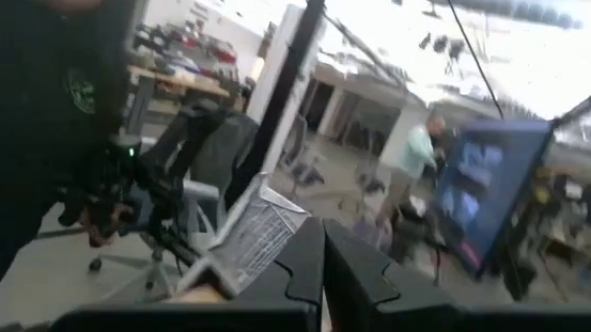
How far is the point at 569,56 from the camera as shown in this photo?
298.2cm

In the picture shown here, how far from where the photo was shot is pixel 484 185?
0.914m

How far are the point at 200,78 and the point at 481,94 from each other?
312.5 centimetres

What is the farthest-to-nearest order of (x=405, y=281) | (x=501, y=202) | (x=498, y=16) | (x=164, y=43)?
1. (x=164, y=43)
2. (x=498, y=16)
3. (x=501, y=202)
4. (x=405, y=281)

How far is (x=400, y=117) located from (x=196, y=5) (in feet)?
8.489

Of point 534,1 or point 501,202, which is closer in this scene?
point 501,202

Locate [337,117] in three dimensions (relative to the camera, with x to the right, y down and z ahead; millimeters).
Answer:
(487, -563, 4093)

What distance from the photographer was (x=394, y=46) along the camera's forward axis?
396.4cm

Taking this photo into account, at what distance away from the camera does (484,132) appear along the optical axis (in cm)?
104.1

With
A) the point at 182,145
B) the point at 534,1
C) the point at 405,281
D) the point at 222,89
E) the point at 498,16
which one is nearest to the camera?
the point at 405,281

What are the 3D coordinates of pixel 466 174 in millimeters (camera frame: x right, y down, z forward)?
(527, 27, 1070)

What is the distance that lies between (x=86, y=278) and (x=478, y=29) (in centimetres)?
379.7

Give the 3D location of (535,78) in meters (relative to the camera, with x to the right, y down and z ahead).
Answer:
(2.257, -0.823, 3.267)

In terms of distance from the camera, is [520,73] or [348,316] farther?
[520,73]

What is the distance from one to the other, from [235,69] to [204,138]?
3.313 meters

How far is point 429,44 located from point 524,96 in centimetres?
111.8

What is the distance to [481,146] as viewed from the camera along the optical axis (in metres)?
1.032

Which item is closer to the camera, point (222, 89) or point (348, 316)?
point (348, 316)

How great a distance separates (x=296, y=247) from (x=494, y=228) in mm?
842

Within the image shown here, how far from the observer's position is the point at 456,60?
3.862 m

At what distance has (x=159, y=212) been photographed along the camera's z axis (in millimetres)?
978

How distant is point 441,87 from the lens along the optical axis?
3926mm

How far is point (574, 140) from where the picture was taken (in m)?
2.721
